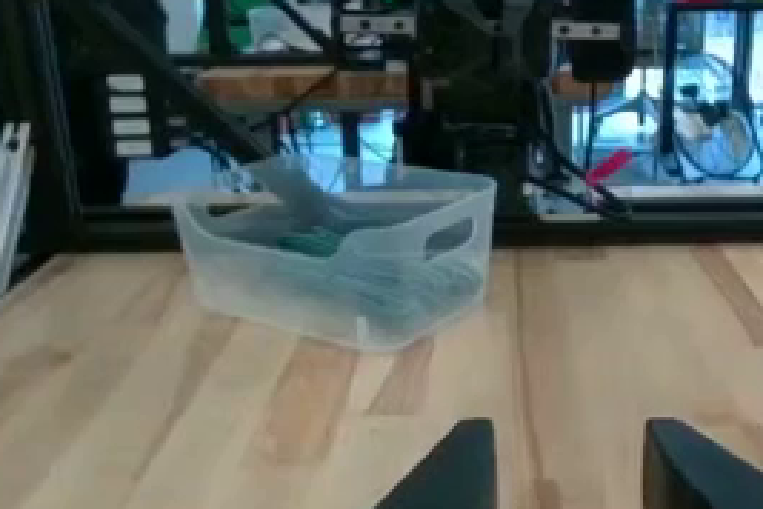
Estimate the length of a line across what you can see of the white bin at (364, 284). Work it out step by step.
Physical size: about 20.5 cm
Opposite edges: (181, 234), (487, 268)
Size in the image = sqrt((487 - 181)^2 + (268 - 234)^2) = 308 px
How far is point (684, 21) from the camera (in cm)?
417.4
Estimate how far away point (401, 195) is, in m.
0.688
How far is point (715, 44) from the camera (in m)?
4.255
